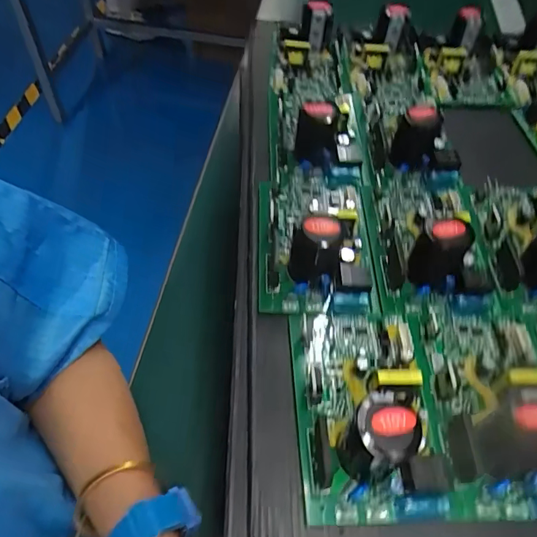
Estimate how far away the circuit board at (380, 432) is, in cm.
23.4
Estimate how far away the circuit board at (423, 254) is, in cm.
30.1
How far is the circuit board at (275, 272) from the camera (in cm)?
30.0
